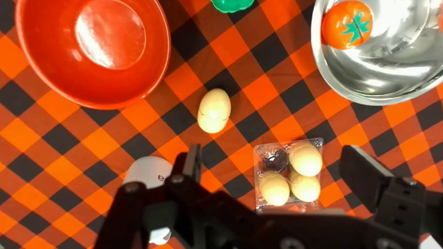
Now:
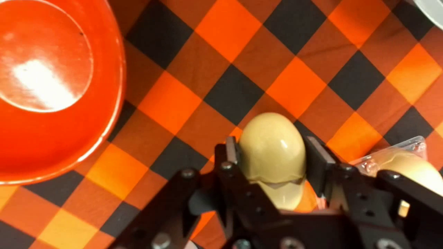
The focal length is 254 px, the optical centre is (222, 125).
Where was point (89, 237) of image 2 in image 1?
[113, 149]
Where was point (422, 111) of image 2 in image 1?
[332, 124]
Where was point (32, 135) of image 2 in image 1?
[99, 80]
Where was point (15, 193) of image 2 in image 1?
[76, 112]
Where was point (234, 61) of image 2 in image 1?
[228, 67]
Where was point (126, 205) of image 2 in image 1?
[141, 135]
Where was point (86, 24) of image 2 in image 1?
[147, 24]
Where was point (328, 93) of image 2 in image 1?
[279, 100]
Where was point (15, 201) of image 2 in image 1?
[75, 116]
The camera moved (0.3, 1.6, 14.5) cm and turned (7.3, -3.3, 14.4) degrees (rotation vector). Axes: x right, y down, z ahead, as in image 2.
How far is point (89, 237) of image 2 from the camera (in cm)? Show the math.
In image 1: (113, 149)
Lens distortion: small
Corrected for the turn = (113, 149) rotated by (-7.3, 3.3, -14.4) degrees = (141, 206)
Shift in x = 141 - 89 = 52 px
Pixels from centre = 141 - 222 = -81 px
Depth = (focal length * move right - pixels from centre * move ahead) / shift = (254 * 0.3 - (-81) * 14.5) / 52 = (76.2 - (-1174.5)) / 52 = 1250.7 / 52 = 24.1 cm
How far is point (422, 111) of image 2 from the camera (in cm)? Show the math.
In image 1: (332, 124)
Lens distortion: small
Corrected for the turn = (332, 124) rotated by (-7.3, 3.3, -14.4) degrees = (350, 127)
Shift in x = 350 - 422 = -72 px
Pixels from centre = 350 - 222 = 128 px
Depth = (focal length * move right - pixels from centre * move ahead) / shift = (254 * 0.3 - 128 * 14.5) / (-72) = (76.2 - 1856) / (-72) = -1779.8 / (-72) = 24.7 cm
